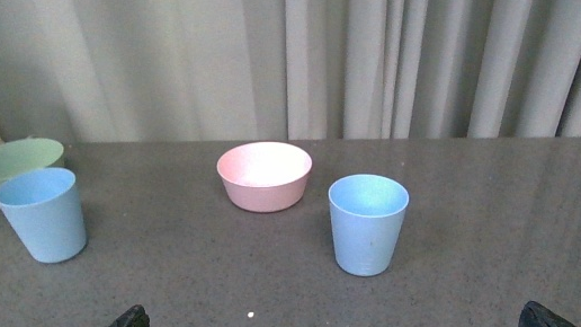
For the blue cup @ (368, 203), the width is 6.5 cm.
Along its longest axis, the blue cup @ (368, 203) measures 10.4 cm.
